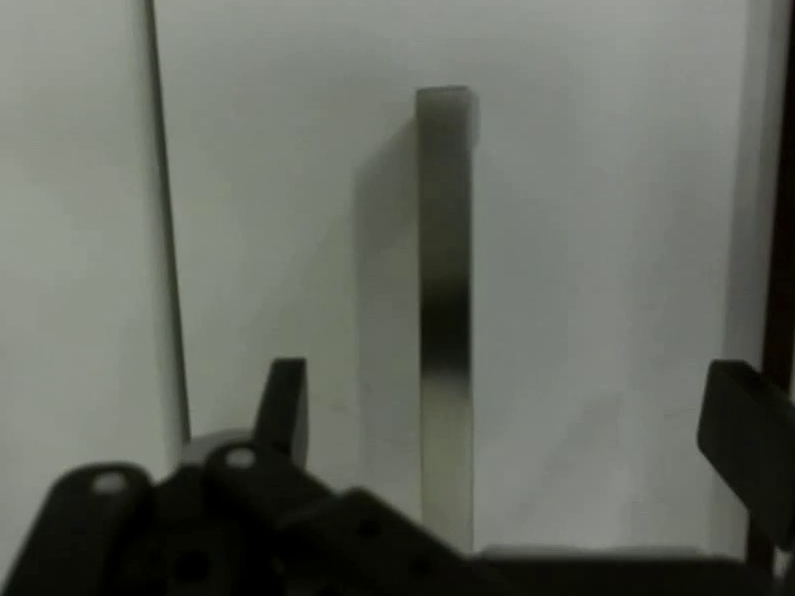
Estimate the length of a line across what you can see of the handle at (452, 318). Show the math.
True size ≈ 1.2 cm
Edges: (420, 318), (471, 318)
Size in the image = 471 - 420 = 51 px
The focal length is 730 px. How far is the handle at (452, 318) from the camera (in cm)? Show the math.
Depth = focal length · true size / size in the image = 730 · 1.2 / 51 = 17.2 cm
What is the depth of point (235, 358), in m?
0.222
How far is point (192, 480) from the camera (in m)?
0.117
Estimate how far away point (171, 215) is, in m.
0.221
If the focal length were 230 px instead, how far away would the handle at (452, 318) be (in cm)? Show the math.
Depth = focal length · true size / size in the image = 230 · 1.2 / 51 = 5.4 cm
